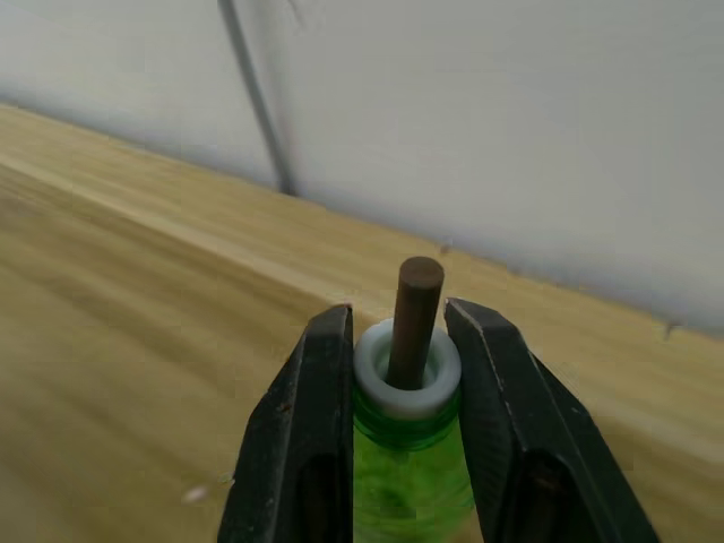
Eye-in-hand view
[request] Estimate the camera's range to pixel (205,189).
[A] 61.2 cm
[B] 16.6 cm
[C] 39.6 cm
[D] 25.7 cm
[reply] [D]
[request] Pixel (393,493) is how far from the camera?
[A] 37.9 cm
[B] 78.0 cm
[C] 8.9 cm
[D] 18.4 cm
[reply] [C]
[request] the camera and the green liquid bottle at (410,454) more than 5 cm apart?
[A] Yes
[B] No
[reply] [A]
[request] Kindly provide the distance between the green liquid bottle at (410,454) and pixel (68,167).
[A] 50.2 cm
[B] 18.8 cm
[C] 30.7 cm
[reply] [C]
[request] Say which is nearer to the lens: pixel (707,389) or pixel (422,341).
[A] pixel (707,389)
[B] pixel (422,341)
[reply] [B]
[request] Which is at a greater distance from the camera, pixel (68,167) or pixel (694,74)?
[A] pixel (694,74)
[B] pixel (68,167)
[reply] [B]
